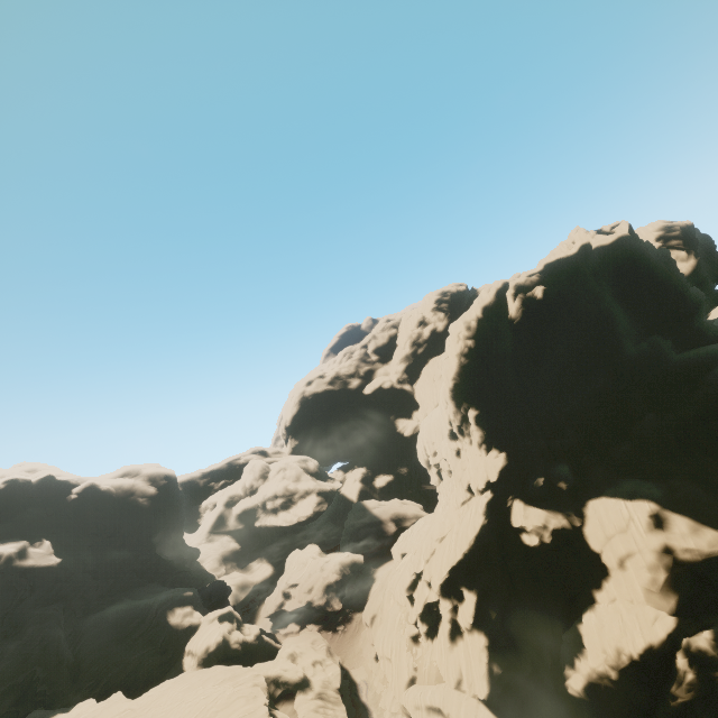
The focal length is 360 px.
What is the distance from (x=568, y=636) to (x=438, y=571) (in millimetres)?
12101

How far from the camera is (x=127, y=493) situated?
6881 centimetres

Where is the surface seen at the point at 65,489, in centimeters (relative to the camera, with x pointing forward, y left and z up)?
(6462, 5281, -2353)

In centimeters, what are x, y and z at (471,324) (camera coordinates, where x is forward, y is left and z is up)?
(4241, -1332, 404)

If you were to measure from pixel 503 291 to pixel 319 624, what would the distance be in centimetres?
5818

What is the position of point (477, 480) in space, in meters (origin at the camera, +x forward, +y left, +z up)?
(41.28, -13.61, -14.00)

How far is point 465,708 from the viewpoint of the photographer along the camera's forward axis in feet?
107

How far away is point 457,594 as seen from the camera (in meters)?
36.4

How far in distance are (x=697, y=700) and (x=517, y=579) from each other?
42.2 ft

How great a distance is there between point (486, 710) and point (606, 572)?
53.4 feet

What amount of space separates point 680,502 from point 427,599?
26849mm

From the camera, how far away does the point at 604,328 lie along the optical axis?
39875 millimetres

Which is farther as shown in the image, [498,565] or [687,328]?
[687,328]

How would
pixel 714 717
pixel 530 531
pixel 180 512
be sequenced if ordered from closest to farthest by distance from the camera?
pixel 714 717 → pixel 530 531 → pixel 180 512

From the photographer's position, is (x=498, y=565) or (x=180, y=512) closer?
(x=498, y=565)

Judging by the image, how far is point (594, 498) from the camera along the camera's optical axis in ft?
114

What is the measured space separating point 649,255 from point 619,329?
1210 centimetres

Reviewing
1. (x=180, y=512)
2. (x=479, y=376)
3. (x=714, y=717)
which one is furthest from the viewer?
(x=180, y=512)

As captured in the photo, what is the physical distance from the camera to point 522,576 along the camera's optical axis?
34.6m

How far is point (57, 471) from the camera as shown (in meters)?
74.6

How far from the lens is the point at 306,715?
3716 centimetres

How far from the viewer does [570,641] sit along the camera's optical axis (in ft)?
98.2

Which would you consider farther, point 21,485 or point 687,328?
point 21,485
